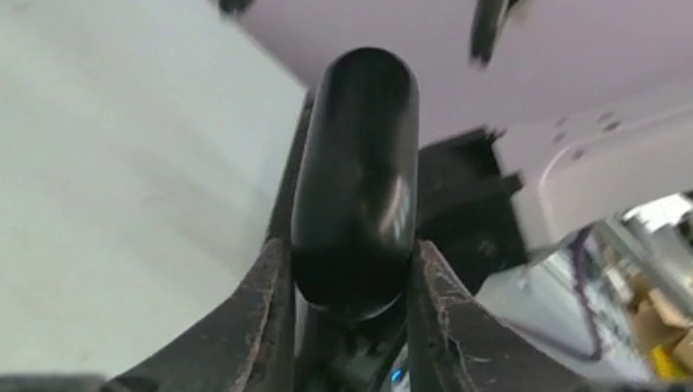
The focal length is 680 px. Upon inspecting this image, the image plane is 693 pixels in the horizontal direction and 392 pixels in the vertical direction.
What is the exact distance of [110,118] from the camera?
42.3cm

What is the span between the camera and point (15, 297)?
302 mm

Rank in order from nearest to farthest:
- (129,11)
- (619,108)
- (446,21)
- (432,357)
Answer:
(432,357), (619,108), (129,11), (446,21)

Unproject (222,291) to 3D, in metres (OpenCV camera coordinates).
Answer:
(-0.072, 0.055, 0.403)

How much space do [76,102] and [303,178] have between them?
318mm

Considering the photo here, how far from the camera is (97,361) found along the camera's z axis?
0.313 metres

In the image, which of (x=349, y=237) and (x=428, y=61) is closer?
(x=349, y=237)

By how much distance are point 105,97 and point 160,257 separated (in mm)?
118

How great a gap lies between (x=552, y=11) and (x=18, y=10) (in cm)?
46.9

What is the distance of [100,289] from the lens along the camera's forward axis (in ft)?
1.110

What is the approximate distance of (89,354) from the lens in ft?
1.021

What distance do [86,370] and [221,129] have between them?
240mm

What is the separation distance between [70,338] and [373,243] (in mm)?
232

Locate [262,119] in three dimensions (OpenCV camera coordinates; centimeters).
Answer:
(-6.9, -6.3, 56.4)

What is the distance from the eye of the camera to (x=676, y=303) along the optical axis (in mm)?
1288

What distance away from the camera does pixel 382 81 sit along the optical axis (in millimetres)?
145

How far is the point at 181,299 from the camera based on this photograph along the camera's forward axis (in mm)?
374

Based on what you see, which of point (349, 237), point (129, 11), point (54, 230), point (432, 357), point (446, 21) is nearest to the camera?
point (432, 357)

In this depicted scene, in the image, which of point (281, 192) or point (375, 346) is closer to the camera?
point (375, 346)

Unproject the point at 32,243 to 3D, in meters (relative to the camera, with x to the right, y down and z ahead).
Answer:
(-0.147, 0.022, 0.325)

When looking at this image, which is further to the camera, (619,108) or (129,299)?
(619,108)

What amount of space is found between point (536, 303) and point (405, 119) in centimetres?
66.2

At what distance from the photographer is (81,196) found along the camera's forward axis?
14.43 inches
